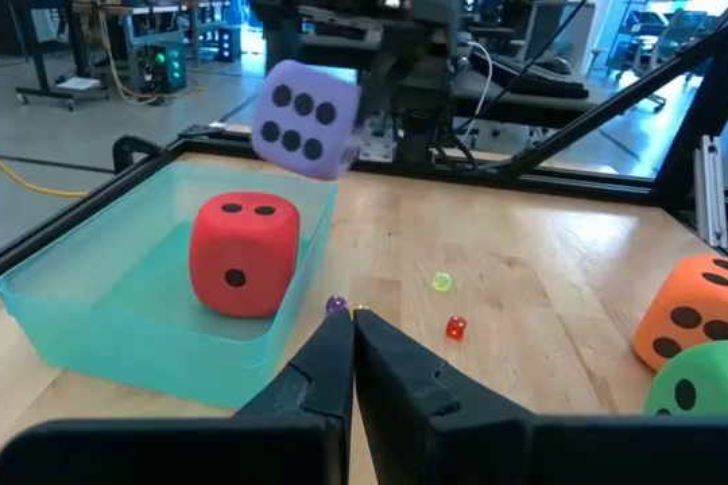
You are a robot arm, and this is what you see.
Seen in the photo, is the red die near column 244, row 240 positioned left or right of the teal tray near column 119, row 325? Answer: right
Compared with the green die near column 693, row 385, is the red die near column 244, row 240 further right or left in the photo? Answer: left
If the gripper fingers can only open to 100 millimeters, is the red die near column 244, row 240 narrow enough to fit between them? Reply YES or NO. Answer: YES
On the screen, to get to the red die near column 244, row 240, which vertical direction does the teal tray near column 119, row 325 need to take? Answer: up
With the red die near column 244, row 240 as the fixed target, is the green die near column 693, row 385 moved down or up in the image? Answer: up
